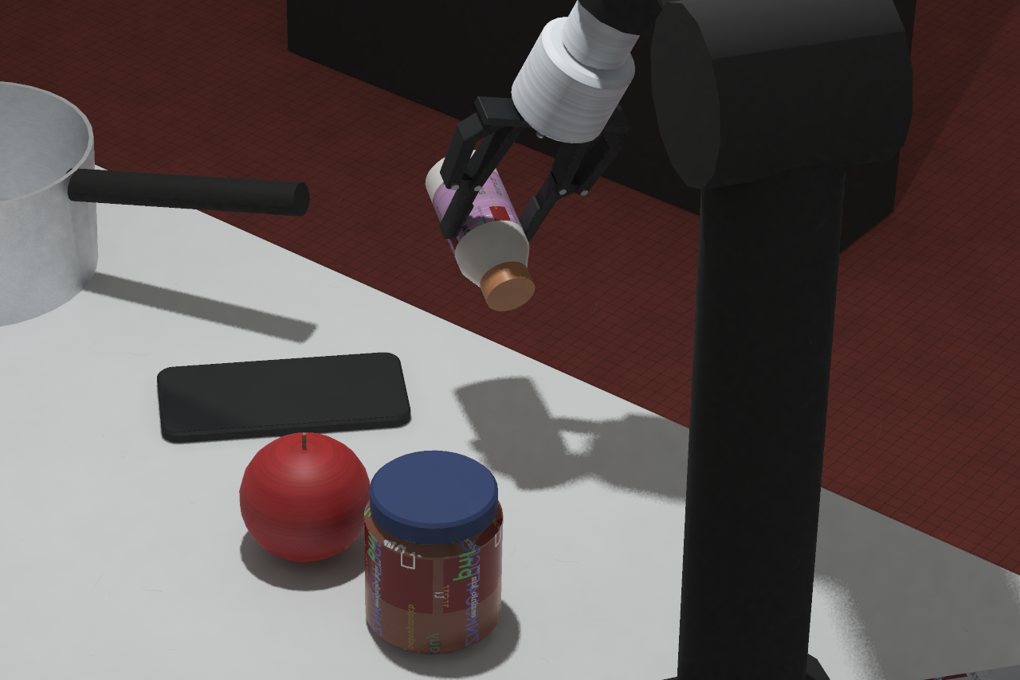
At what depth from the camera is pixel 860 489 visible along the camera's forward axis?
2961mm

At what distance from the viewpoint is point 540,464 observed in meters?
1.818

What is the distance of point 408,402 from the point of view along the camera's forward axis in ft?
6.096

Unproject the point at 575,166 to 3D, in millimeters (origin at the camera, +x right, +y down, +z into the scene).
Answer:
(39, -102, 1717)

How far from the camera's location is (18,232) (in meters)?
1.899

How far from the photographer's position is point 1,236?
1.894 m

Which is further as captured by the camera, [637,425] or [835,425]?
[835,425]

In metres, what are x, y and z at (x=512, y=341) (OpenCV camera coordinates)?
(0.003, 0.001, 3.170)

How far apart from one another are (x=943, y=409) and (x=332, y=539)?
1490mm

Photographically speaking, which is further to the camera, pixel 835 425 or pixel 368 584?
pixel 835 425

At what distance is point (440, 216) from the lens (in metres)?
1.757

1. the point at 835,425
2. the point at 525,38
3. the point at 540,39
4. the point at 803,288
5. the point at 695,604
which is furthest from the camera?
the point at 525,38

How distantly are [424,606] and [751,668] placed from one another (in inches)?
11.37

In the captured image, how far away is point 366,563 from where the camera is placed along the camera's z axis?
1659mm

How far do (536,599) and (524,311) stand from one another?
1.521 metres

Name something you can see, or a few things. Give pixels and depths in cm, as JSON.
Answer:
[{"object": "jar", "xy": [433, 552], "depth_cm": 161.9}, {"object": "bottle", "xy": [488, 242], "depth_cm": 172.3}]

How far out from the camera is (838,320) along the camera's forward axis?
3.217m

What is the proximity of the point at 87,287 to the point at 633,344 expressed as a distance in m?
1.267
